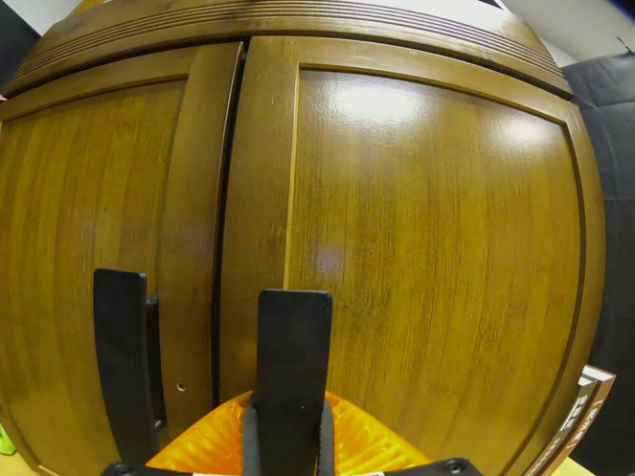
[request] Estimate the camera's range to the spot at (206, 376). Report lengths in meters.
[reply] 0.154
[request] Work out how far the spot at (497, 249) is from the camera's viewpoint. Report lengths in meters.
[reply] 0.163
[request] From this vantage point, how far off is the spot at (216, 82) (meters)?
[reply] 0.168
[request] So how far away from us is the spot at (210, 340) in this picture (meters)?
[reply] 0.155
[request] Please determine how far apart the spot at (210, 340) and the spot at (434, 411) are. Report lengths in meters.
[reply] 0.148
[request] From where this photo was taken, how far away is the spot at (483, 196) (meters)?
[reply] 0.165
